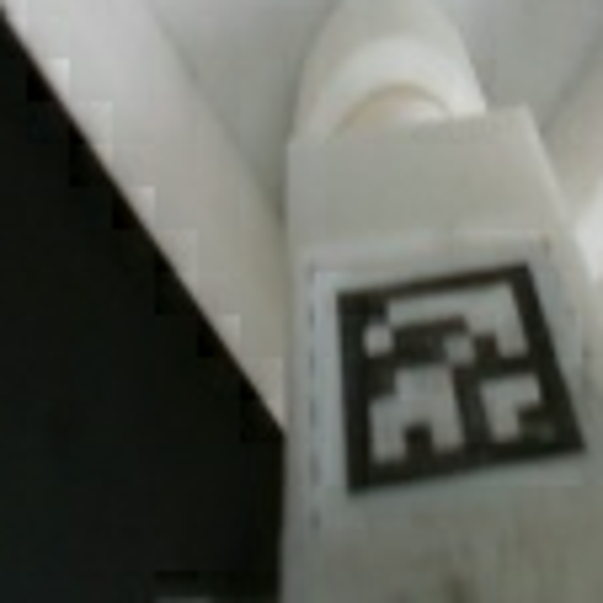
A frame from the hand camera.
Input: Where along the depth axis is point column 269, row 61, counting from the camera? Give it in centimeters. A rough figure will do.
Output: 15 centimeters.
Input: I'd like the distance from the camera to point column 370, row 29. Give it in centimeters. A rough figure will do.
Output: Its depth is about 13 centimeters.
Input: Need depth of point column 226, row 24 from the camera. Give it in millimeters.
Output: Roughly 148 millimeters from the viewpoint.
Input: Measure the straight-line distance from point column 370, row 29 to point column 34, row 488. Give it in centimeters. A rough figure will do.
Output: It's about 8 centimeters.
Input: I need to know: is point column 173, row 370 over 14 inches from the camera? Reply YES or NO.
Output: NO
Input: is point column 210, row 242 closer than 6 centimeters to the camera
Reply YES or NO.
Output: NO
